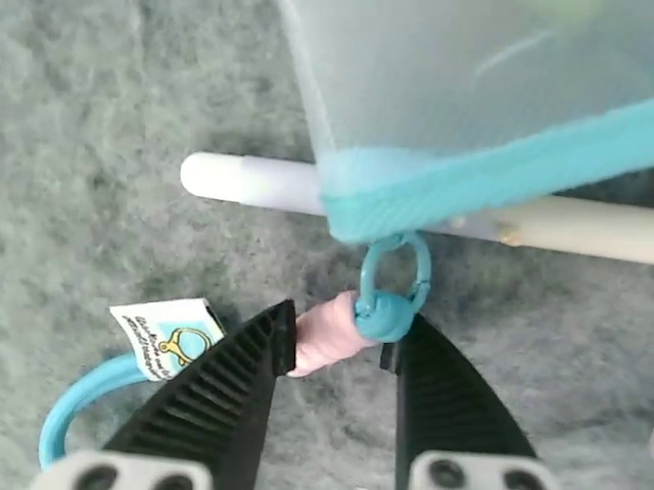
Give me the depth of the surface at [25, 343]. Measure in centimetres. 15.7 centimetres
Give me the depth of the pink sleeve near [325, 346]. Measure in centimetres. 12.3 centimetres
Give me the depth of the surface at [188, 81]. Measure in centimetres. 12.3 centimetres
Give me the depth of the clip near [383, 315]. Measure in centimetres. 10.9 centimetres
